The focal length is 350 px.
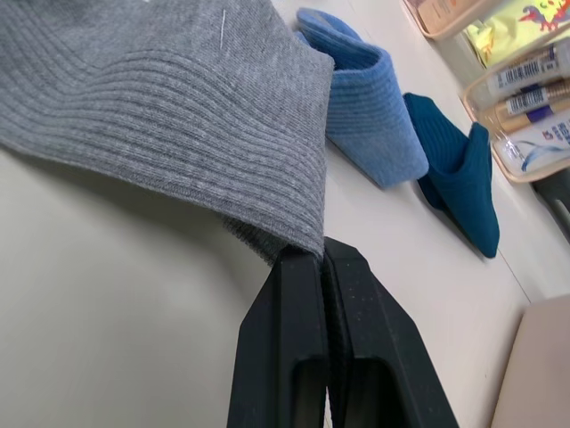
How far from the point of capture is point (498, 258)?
0.265 m

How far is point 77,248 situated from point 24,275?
1.3cm

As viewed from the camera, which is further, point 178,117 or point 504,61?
point 504,61

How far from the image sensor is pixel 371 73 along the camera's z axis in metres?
0.145

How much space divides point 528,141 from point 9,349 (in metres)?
0.423

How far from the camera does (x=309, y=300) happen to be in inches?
2.66

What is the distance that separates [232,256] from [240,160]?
0.043m

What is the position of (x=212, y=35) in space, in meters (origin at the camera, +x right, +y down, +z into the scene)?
(-0.022, -0.053, 0.104)

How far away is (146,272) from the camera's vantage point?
0.102m

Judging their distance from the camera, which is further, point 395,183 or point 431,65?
point 431,65

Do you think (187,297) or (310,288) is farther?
(187,297)

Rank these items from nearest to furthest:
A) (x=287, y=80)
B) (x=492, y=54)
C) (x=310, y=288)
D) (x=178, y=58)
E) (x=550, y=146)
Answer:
(x=310, y=288)
(x=178, y=58)
(x=287, y=80)
(x=550, y=146)
(x=492, y=54)

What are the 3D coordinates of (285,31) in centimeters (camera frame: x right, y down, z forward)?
(0.0, -6.7, 12.8)

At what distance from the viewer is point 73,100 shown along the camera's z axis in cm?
9.4

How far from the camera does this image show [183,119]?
0.088 m

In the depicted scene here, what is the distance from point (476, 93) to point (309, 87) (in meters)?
0.318

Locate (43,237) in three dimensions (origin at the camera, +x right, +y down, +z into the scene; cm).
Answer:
(-6.3, 0.7, 9.0)

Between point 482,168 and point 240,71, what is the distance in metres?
0.180

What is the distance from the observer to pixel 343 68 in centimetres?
16.7

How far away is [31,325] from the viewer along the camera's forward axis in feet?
0.270

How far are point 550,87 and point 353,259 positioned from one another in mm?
353

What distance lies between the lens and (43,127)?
9.0 centimetres

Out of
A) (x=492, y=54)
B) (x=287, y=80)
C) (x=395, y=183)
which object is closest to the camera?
(x=287, y=80)
